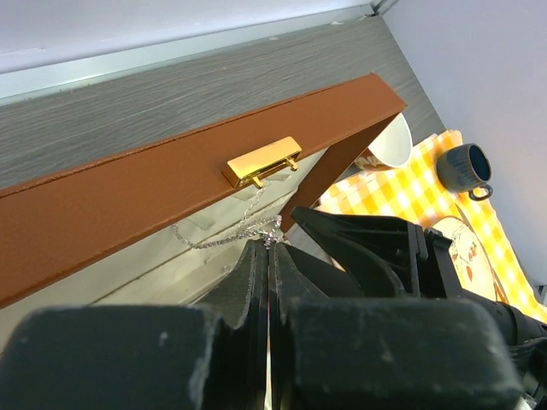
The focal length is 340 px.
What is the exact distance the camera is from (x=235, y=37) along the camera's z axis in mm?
454

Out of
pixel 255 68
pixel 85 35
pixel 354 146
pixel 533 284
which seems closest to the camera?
pixel 354 146

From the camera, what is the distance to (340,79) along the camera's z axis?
53.9 cm

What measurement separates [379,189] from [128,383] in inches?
20.05

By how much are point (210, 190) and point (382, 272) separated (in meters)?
0.097

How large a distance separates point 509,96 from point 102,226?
752mm

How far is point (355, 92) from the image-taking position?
0.173 metres

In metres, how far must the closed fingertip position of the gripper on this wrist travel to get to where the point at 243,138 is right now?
0.050

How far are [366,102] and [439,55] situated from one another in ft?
2.056

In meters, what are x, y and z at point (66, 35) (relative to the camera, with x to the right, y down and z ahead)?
(-0.192, -0.159, 0.307)

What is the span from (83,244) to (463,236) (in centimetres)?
61.9

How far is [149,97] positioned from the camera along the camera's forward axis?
0.349 meters

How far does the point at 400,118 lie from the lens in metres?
0.491

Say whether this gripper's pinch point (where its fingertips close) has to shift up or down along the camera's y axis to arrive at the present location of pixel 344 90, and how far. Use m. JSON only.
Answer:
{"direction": "up", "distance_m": 0.078}

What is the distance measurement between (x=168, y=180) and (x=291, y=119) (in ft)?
0.203

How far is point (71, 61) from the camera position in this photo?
32.5 centimetres

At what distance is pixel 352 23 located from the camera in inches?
23.86

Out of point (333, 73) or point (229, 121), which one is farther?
point (333, 73)

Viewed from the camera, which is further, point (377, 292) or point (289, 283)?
point (377, 292)

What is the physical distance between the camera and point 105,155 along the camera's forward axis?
30.9 centimetres

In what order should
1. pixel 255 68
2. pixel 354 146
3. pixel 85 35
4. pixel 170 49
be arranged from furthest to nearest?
pixel 255 68
pixel 170 49
pixel 85 35
pixel 354 146

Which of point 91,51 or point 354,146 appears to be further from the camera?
point 91,51

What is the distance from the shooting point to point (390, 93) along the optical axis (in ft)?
0.611

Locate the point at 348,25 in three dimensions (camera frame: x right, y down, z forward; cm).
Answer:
(13.3, -32.6, 59.8)

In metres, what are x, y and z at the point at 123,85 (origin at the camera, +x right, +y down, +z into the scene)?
(-0.153, -0.122, 0.337)

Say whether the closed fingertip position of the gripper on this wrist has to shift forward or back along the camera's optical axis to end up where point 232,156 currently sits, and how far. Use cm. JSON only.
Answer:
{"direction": "back", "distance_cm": 2.7}

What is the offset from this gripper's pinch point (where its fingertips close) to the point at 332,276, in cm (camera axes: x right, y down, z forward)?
(4.0, 2.5, 6.0)
